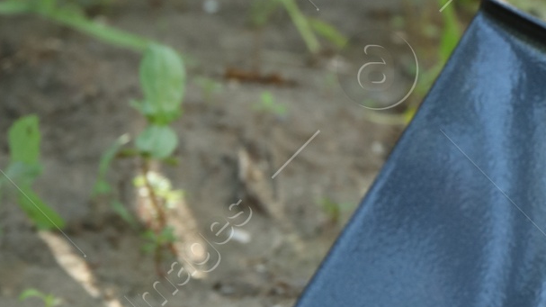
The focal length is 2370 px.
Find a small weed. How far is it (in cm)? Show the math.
Pixel: (149, 148)
Edges: (154, 253), (162, 46)
Size in the image = sqrt((162 - 154)^2 + (253 - 46)^2) = 207 px
Real size: about 6.6 cm
Depth = focal length * real size / size in the image = 2370 * 6.6 / 207 = 75.6 cm
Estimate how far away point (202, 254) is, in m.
0.775
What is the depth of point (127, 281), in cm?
75.1
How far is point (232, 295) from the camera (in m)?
0.757
